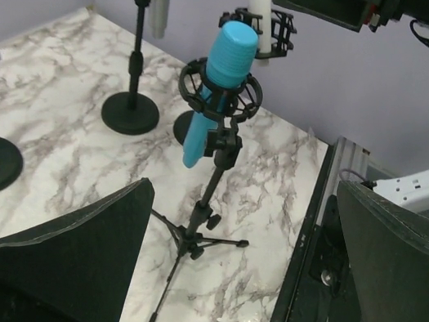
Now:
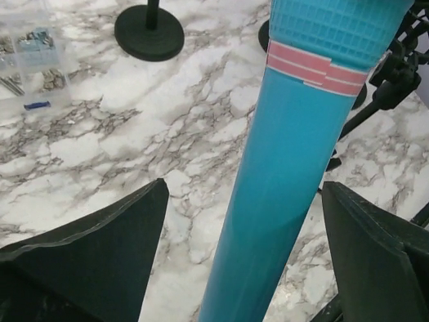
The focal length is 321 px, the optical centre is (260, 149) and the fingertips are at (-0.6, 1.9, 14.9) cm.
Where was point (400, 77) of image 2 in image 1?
[226, 143]
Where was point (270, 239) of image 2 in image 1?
out of view
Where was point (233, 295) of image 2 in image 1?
out of view
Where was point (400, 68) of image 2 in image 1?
[223, 135]
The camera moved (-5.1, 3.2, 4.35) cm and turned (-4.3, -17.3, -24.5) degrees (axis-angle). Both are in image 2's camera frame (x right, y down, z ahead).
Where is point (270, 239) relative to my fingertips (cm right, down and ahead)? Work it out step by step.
Same point in image 1: out of view, so can't triangulate
Estimated depth ≈ 12.9 cm
Right of the camera = (x − centre x) × depth / focal length = (270 − 260) × 12.9 / 321 = 0.4 cm
Down from the camera = (y − centre y) × depth / focal length = (239 − 149) × 12.9 / 321 = 3.6 cm
Offset = (right, down, depth) − fingertips = (0.4, 3.6, 12.9) − (-0.6, 1.9, 14.9) = (1.0, 1.7, -2.0) cm
Between the fingers? maybe
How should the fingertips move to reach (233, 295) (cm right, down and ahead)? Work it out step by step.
Same point in image 1: out of view, so can't triangulate
Estimated depth ≈ 14.3 cm
Right of the camera = (x − centre x) × depth / focal length = (233 − 260) × 14.3 / 321 = -1.2 cm
Down from the camera = (y − centre y) × depth / focal length = (295 − 149) × 14.3 / 321 = 6.5 cm
Offset = (right, down, depth) − fingertips = (-1.2, 6.5, 14.3) − (-0.6, 1.9, 14.9) = (-0.6, 4.6, -0.6) cm
Between the fingers? no
